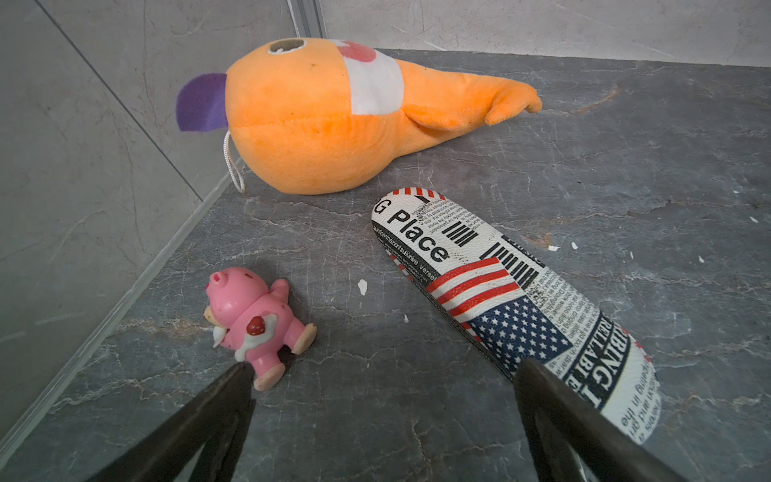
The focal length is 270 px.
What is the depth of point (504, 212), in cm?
19.7
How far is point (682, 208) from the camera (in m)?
0.187
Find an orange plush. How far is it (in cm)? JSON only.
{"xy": [322, 107], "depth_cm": 14.9}
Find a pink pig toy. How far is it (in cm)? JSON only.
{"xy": [247, 312], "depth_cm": 13.8}
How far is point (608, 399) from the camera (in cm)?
10.6
